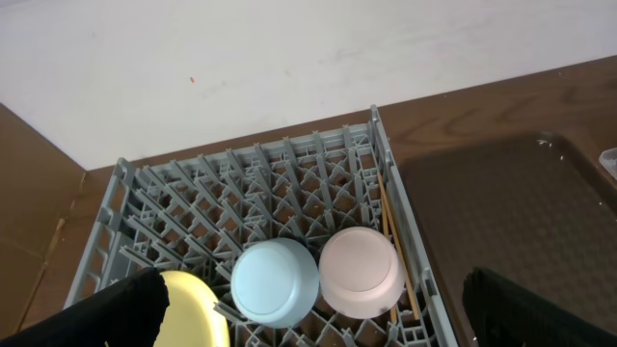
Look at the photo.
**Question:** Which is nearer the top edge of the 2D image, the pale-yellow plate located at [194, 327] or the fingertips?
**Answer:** The fingertips

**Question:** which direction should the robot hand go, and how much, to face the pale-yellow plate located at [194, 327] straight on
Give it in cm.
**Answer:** Left: 14.9 cm; down: 28.0 cm

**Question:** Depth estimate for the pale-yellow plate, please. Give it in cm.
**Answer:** 39.9 cm

